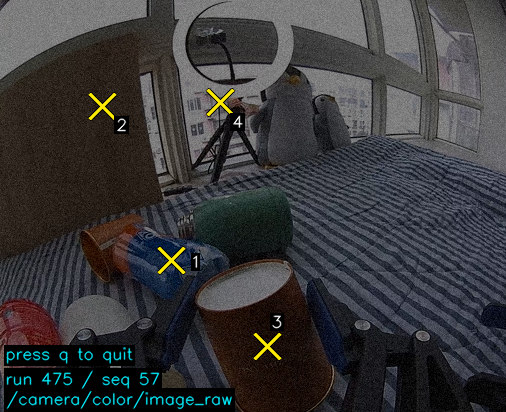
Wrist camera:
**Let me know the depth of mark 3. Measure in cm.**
7.6

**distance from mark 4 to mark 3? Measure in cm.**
50.6

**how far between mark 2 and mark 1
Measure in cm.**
39.8

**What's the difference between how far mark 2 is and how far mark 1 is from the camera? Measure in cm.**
17.7

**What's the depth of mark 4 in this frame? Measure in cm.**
47.5

